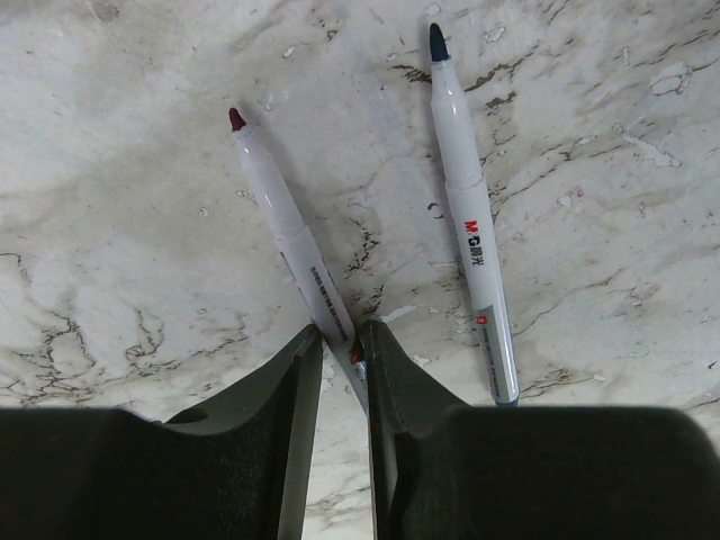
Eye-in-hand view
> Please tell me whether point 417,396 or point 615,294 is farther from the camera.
point 615,294
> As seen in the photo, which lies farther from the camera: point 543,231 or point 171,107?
point 543,231
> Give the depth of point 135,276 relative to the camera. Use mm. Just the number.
132
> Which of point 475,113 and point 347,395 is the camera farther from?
point 347,395
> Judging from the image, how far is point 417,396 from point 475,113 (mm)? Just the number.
66
